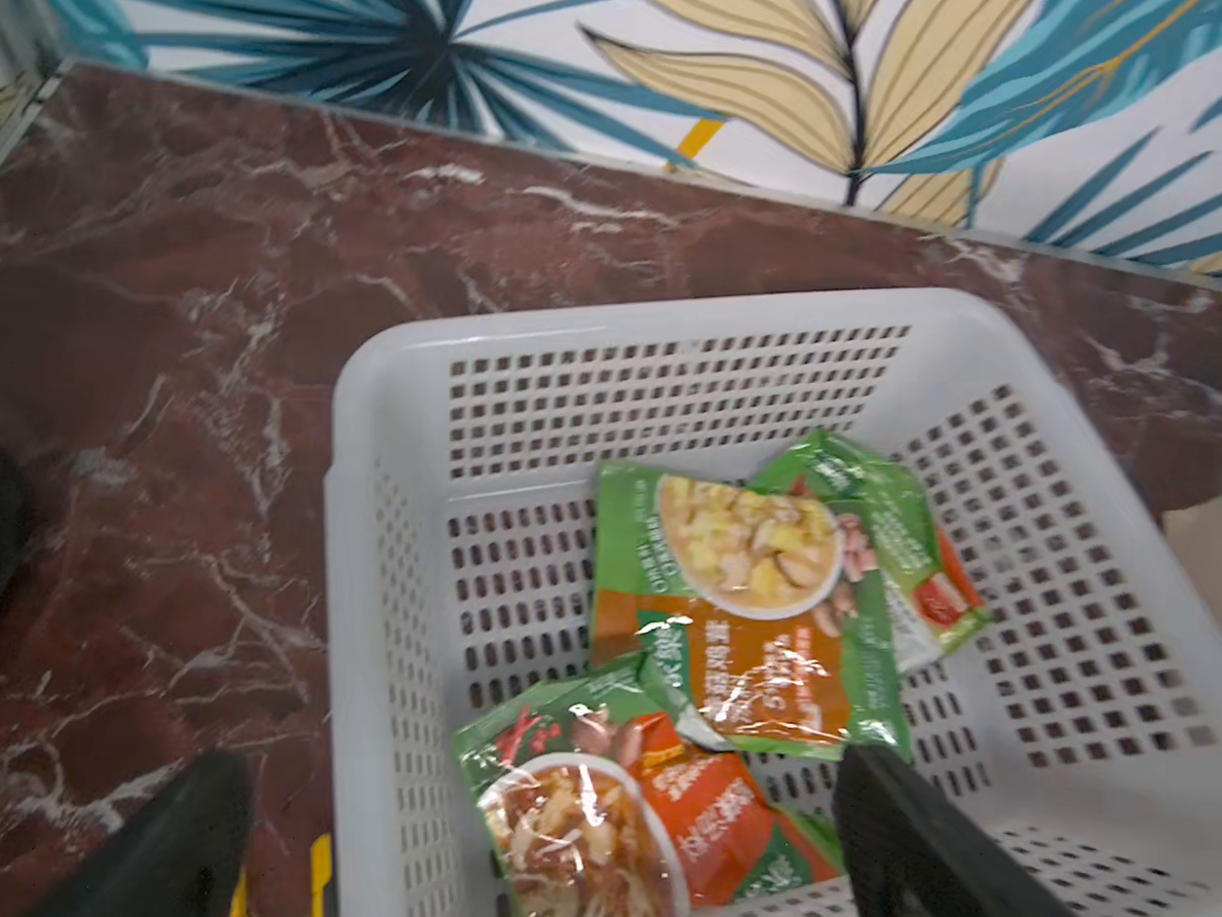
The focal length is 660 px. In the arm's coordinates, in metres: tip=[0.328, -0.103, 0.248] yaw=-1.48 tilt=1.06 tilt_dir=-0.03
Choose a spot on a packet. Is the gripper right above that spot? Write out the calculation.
Packet: at (636, 829)
Where the gripper would land: (439, 826)
Error right in the image ≈ 0.084 m
Error up in the image ≈ -0.001 m
Image right, in the arm's axes = (cos(yaw), sin(yaw)) = (cos(-1.48), sin(-1.48)) = (0.091, -0.996)
Image up, in the arm's axes = (-sin(yaw), cos(yaw)) = (0.996, 0.091)
Move = error right · image right + error up · image up = 0.084 · (0.091, -0.996) + (-0.001) · (0.996, 0.091) = (0.007, -0.084) m
Goal = tip + move = (0.328, -0.103) + (0.007, -0.084) = (0.335, -0.187) m
Length of the move = √(0.007² + (-0.084)²) = 0.084 m
Lined up (within 0.02 m)? 0.084 ≥ 0.02, so no
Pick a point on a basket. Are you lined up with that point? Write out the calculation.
Basket: at (1091, 728)
Where the gripper would land: (439, 826)
Error right in the image ≈ 0.295 m
Error up in the image ≈ 0.036 m
Image right, in the arm's axes = (cos(yaw), sin(yaw)) = (cos(-1.48), sin(-1.48)) = (0.091, -0.996)
Image up, in the arm's axes = (-sin(yaw), cos(yaw)) = (0.996, 0.091)
Move = error right · image right + error up · image up = 0.295 · (0.091, -0.996) + 0.036 · (0.996, 0.091) = (0.063, -0.291) m
Goal = tip + move = (0.328, -0.103) + (0.063, -0.291) = (0.391, -0.394) m
Length of the move = √(0.063² + (-0.291)²) = 0.298 m
Lined up (within 0.02 m)? 0.298 ≥ 0.02, so no
